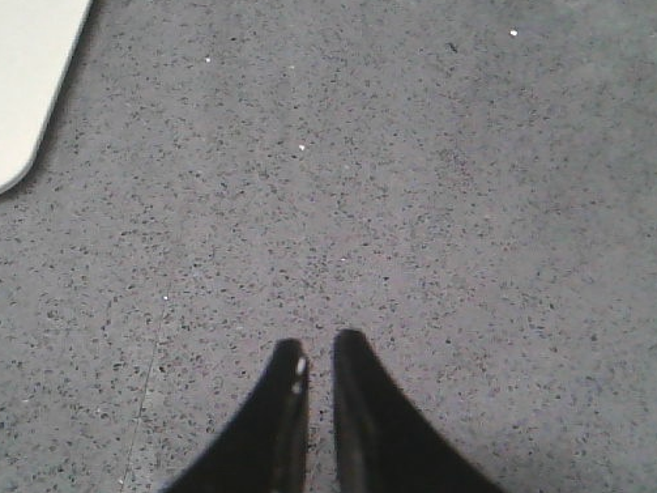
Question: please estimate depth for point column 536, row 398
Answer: It's about 34.3 cm away.

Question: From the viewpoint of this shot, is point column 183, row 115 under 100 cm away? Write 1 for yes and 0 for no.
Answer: 1

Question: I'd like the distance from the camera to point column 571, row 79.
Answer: Close to 47.3 cm.

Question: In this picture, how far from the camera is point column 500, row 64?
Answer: About 47.2 cm from the camera.

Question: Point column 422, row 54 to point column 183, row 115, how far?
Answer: Around 18.2 cm.

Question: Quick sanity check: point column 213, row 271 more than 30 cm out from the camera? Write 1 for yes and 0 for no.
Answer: 1

